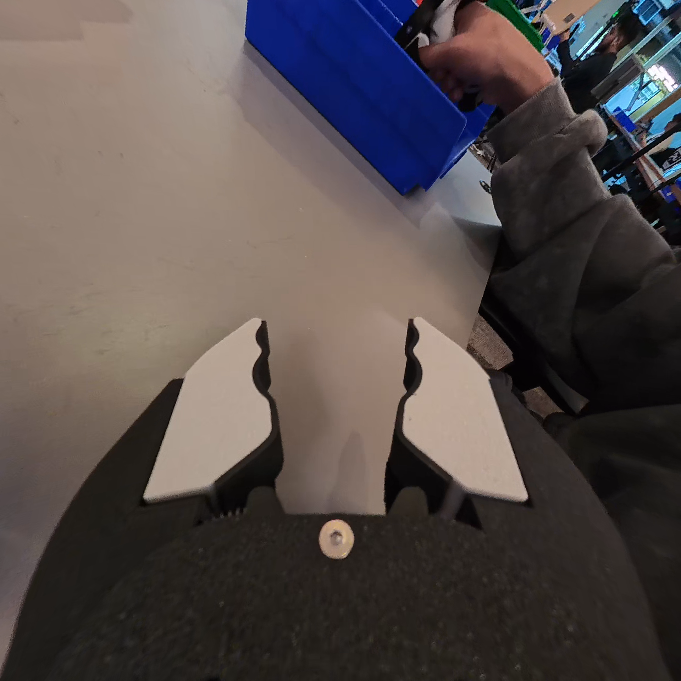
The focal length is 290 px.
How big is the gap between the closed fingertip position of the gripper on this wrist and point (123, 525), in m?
0.11

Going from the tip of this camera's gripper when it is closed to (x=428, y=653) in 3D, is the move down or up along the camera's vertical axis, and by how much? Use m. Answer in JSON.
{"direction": "down", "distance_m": 0.051}

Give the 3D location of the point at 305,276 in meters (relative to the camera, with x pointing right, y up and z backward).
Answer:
(-0.029, 0.053, -0.235)

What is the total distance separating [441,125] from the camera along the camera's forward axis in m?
0.29

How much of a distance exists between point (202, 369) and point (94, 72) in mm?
285

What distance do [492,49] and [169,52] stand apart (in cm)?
32.7

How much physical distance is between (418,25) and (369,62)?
0.10 metres

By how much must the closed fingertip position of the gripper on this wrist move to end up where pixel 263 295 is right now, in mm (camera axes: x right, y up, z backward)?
(-55, 23, -65)

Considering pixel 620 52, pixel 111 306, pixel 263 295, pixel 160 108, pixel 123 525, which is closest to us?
pixel 123 525

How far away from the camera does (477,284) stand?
0.36m

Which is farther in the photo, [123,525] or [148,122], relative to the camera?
[148,122]

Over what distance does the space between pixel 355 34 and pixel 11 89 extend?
0.28 meters

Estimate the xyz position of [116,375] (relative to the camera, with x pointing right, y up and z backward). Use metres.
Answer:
(-0.116, -0.018, -0.147)

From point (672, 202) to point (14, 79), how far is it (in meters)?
3.22

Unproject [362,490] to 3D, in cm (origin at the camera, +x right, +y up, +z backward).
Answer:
(1.4, -9.7, -18.4)

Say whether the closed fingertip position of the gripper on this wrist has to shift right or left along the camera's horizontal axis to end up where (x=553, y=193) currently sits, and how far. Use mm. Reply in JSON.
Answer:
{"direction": "right", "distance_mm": 247}

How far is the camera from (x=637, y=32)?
369.8 cm

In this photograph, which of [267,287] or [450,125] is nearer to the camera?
[267,287]

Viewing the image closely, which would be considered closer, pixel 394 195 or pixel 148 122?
pixel 148 122

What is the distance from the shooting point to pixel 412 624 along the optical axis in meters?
0.04

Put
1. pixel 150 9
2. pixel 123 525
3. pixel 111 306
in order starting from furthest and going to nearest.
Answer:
1. pixel 150 9
2. pixel 111 306
3. pixel 123 525

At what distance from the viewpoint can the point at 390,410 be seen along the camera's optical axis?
0.22m

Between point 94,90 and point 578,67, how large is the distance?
4.18 meters

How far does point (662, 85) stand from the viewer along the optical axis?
3.99 m

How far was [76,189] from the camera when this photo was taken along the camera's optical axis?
0.576 feet

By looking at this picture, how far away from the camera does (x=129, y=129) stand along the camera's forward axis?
0.695 ft

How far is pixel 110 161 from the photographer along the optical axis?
0.19 metres
